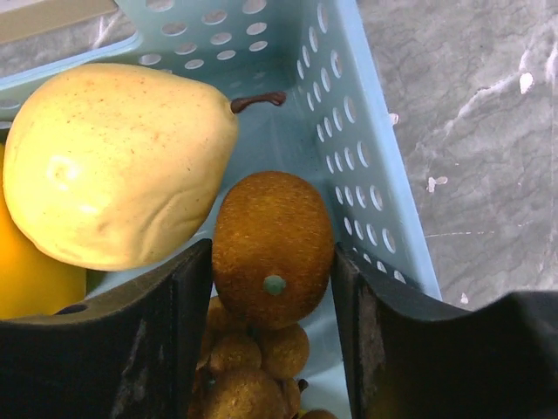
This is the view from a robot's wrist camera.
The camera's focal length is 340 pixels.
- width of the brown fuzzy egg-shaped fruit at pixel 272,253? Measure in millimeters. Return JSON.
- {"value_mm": 43}
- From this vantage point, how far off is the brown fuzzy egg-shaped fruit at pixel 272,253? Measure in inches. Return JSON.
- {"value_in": 4}
